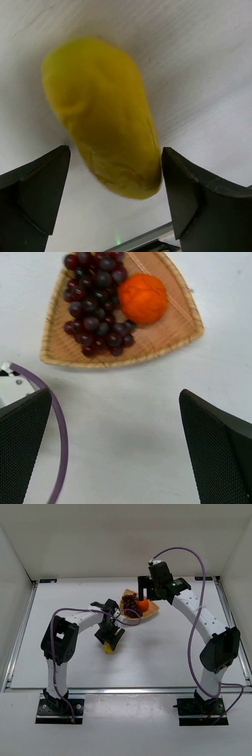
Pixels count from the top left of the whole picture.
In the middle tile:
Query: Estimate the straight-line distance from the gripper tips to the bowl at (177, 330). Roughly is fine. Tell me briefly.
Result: 0.20 meters from the fingertips.
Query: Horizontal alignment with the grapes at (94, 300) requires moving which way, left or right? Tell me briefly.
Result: The answer is left.
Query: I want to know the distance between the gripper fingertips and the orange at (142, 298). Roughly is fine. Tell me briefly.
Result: That's about 0.17 meters.
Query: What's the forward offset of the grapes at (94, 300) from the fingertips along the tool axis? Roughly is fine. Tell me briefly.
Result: The grapes at (94, 300): 0.16 meters.
